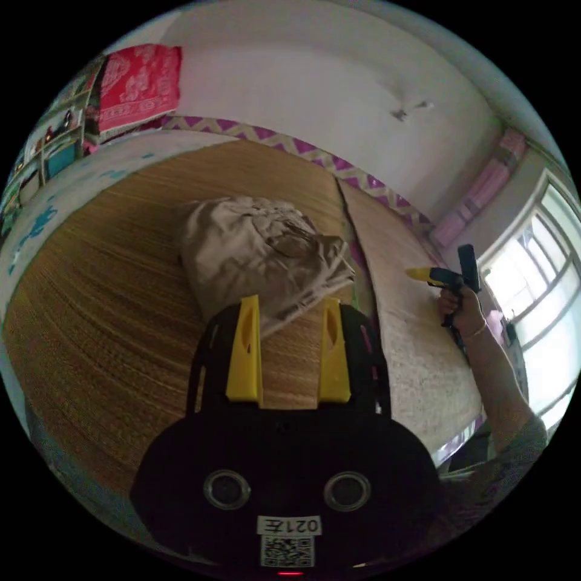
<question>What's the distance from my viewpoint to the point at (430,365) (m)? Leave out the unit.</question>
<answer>0.411</answer>
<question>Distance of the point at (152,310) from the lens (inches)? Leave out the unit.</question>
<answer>8.4</answer>
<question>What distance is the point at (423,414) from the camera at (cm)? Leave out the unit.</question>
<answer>30.6</answer>
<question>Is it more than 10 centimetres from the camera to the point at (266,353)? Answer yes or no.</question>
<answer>Yes.</answer>
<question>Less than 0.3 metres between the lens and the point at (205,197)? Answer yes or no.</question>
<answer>No.</answer>
